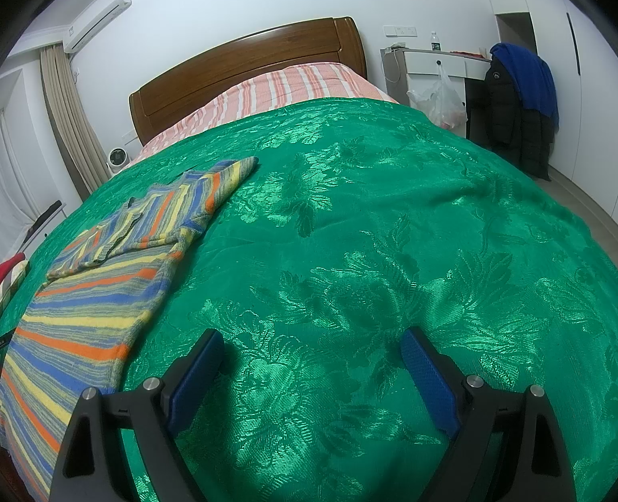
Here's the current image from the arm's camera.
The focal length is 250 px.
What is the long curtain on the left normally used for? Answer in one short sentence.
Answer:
It is used to cover a window and block light or give privacy.
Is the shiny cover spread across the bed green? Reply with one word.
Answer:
Yes
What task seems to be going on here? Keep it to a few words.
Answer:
Folding a striped garment
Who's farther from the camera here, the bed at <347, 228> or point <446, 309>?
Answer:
bed at <347, 228>
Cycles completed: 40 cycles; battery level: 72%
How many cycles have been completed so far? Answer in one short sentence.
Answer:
So far, 40 cycles have been completed.
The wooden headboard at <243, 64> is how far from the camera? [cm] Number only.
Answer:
134.2
